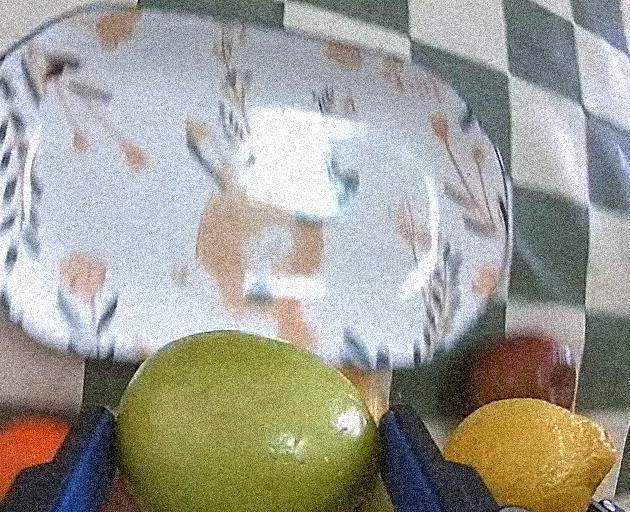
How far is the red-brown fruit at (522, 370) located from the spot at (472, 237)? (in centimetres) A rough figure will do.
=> approx. 8 centimetres
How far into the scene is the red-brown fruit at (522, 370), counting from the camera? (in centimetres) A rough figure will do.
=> approx. 26 centimetres
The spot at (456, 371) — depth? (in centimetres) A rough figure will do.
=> approx. 30 centimetres
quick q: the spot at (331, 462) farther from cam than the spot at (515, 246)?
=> no
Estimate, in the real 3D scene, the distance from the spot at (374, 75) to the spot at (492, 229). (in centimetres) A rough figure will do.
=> approx. 10 centimetres
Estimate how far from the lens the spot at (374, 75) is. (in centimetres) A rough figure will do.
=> approx. 27 centimetres
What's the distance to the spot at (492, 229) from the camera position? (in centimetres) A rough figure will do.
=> approx. 29 centimetres
